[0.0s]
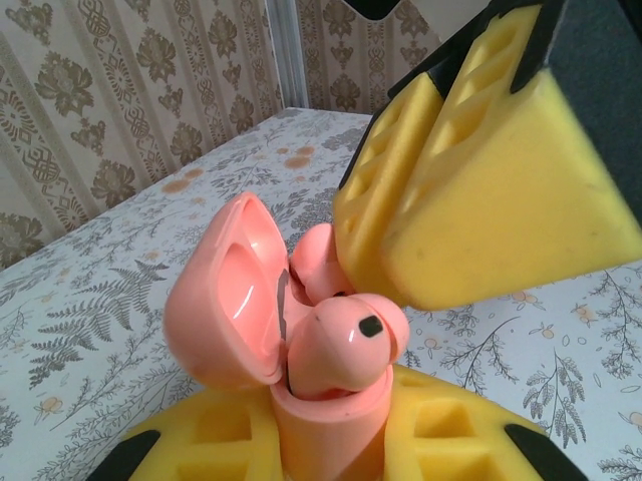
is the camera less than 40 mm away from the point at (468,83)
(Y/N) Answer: N
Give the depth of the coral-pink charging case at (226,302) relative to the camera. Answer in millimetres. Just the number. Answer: 61
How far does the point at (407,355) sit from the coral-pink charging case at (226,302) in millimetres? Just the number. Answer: 261
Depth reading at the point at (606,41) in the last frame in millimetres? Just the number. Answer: 66
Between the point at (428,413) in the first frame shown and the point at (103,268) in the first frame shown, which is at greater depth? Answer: point at (103,268) in the first frame shown
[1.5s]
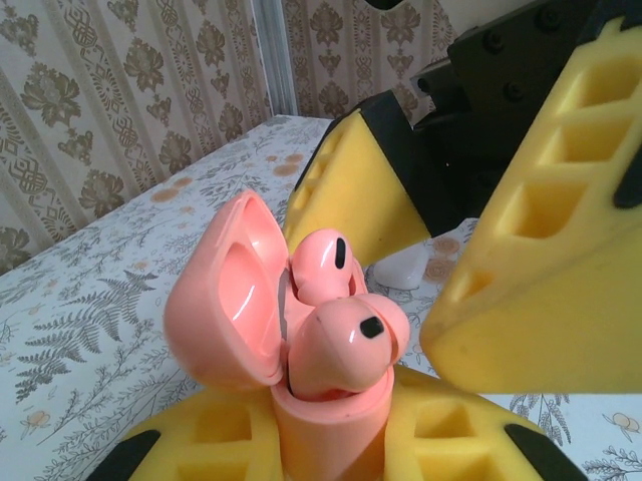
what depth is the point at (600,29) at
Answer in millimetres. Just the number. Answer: 69
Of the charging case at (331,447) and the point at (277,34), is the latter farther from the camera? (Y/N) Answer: Y
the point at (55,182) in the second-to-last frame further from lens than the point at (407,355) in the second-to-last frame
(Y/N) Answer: Y
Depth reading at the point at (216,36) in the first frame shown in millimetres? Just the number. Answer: 643
